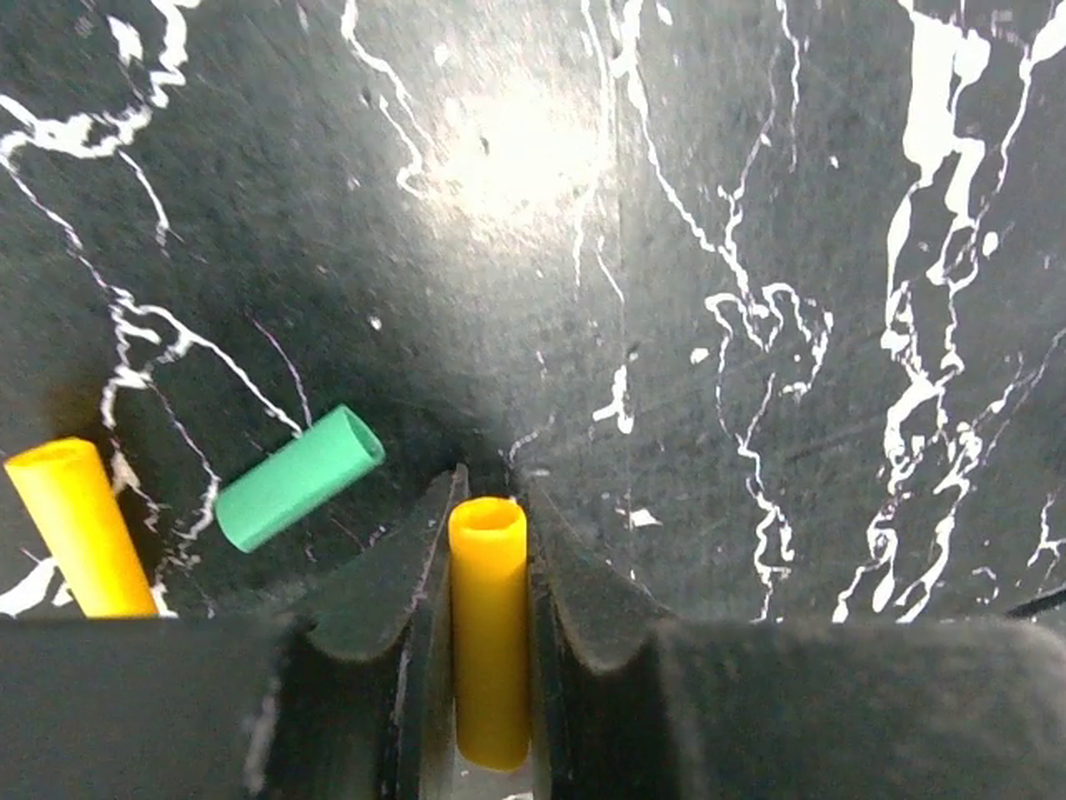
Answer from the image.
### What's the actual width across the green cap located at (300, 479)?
about 13mm

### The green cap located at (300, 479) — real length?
about 32mm

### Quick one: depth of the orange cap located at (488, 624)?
about 102mm

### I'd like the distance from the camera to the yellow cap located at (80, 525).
about 117mm

